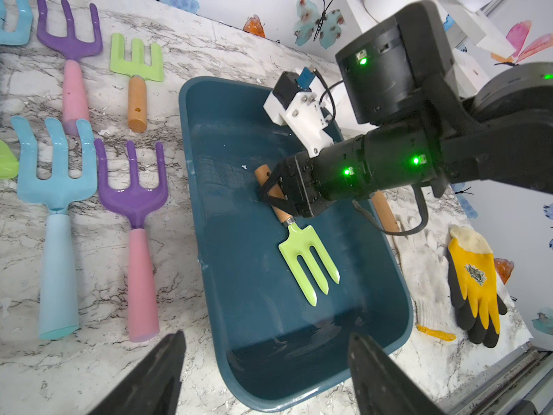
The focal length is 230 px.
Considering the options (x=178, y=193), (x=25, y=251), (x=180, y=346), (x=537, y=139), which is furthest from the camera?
(x=178, y=193)

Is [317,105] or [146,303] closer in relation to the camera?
[146,303]

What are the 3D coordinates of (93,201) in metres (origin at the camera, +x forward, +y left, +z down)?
(0.247, 0.202, -0.006)

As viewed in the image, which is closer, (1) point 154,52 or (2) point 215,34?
(1) point 154,52

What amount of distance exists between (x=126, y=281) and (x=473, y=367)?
1.773 ft

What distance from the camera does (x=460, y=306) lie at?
431 mm

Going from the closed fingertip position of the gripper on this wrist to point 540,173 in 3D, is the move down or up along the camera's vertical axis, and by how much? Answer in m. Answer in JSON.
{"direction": "up", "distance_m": 0.070}

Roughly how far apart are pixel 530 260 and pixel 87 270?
0.843 m

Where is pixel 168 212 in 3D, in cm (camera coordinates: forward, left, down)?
(27.9, 13.3, 0.6)

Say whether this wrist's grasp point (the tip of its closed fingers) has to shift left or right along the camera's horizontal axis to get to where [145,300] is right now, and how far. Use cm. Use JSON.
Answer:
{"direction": "left", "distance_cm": 12.1}

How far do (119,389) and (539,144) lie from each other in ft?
0.703

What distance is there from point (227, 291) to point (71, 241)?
0.162 m

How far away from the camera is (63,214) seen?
217 mm

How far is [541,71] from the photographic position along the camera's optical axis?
145 millimetres

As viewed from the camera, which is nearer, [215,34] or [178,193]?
[178,193]

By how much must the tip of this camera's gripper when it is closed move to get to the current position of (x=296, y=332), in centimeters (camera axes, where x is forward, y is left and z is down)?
(18.9, -2.8, 9.2)

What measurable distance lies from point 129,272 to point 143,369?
186 mm

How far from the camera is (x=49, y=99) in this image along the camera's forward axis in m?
0.272

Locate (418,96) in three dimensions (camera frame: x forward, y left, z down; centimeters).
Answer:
(16.8, -9.8, -7.2)

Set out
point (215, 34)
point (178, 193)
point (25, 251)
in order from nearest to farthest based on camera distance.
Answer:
1. point (25, 251)
2. point (178, 193)
3. point (215, 34)

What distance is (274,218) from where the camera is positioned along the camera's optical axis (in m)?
0.339

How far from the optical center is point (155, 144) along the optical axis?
1.013 ft

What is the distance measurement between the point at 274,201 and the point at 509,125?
199mm

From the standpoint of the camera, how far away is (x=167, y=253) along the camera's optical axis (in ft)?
0.849

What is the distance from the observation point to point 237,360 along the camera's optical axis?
9.50 inches

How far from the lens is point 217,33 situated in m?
0.476

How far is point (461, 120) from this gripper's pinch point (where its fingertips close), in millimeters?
170
